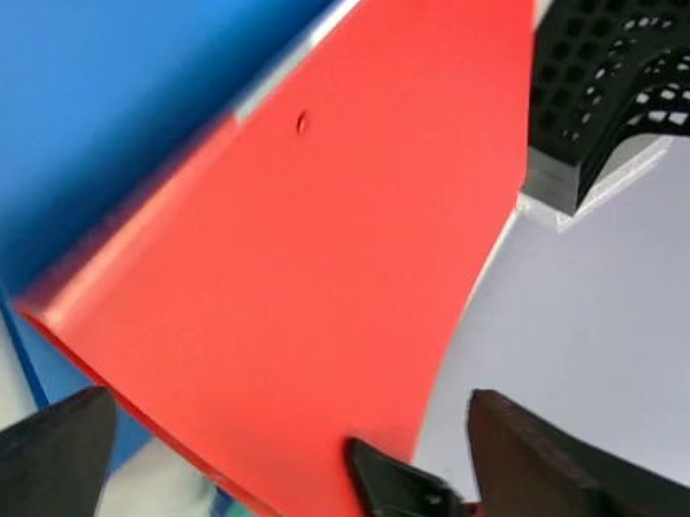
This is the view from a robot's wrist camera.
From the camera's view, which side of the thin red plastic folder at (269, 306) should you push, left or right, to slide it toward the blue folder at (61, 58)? Right.
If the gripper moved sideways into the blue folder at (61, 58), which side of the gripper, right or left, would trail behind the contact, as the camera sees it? Right.
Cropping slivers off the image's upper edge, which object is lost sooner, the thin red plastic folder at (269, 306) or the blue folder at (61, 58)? The blue folder.
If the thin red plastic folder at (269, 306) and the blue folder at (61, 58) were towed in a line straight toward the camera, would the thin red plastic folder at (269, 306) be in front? No.
